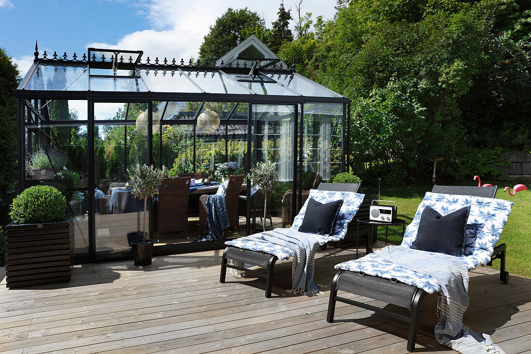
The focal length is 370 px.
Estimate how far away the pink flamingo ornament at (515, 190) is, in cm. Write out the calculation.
Opposite edges: (504, 191), (526, 187)
True span ≈ 30.5 cm
Span in the image = √((526 − 504)² + (191 − 187)²) = 22 px
Depth = focal length × true span ÷ span in the image = 370 × 30.5 ÷ 22 = 513.0 cm
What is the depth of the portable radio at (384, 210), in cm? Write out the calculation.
Opposite edges: (369, 210), (396, 210)
True span ≈ 35.6 cm
Span in the image = 396 − 369 = 27 px
Depth = focal length × true span ÷ span in the image = 370 × 35.6 ÷ 27 = 487.9 cm
